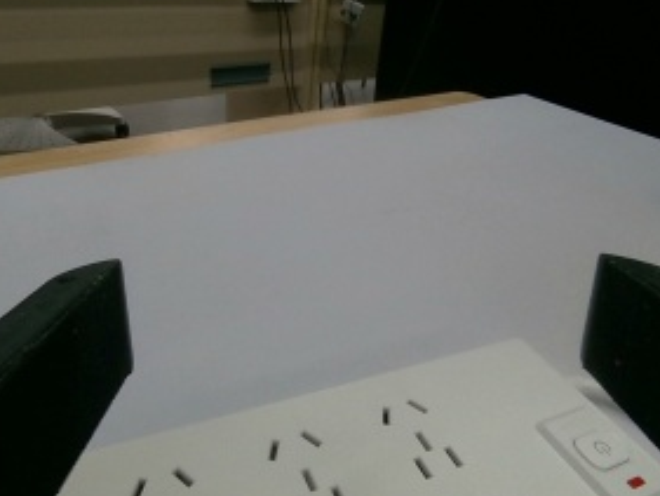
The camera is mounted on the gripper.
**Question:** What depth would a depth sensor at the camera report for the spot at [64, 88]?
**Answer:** 132.1 cm.

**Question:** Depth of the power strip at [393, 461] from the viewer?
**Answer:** 17.2 cm.

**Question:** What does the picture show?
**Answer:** A white power strip lies on a pale-covered table between two dark gripper fingers, with cables hanging in the background.

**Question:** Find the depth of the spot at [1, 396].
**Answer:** 5.9 cm.

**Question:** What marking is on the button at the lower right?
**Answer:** It has a power symbol on it.

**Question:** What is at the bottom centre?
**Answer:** A white power strip

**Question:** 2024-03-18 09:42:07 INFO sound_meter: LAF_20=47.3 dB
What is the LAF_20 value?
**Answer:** 47.3 dB

